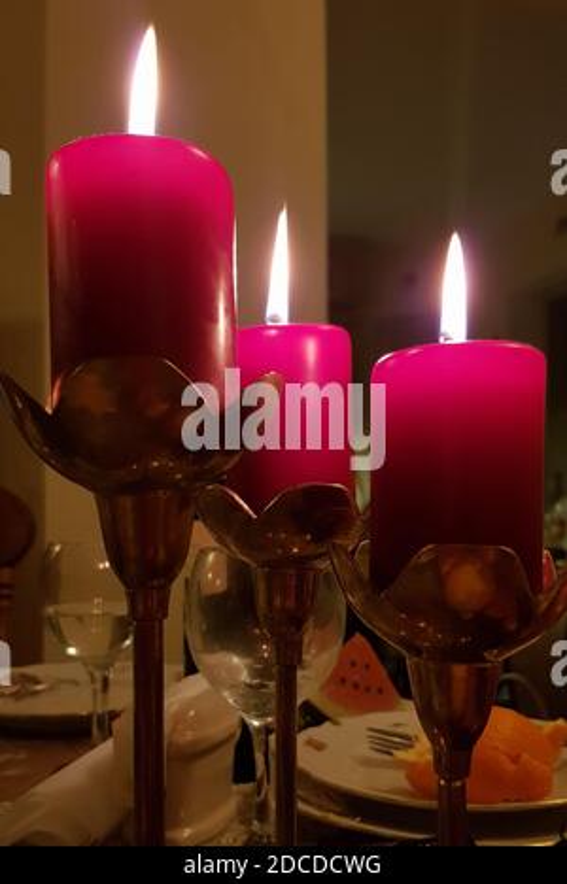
[request] Is the short pink candle near (460, 452)'s width under 100 millimetres?
[reply] yep
[request] Across, is the wine glass near (254, 650) bigger than 40 millimetres?
[reply] yep
[request] I'm trying to tell which is farther from the camera, the short pink candle near (460, 452) or the wine glass near (254, 650).
[reply] Farther: the wine glass
[request] Please tell me how long the wine glass near (254, 650) is.
[reply] Looks like 179 millimetres.
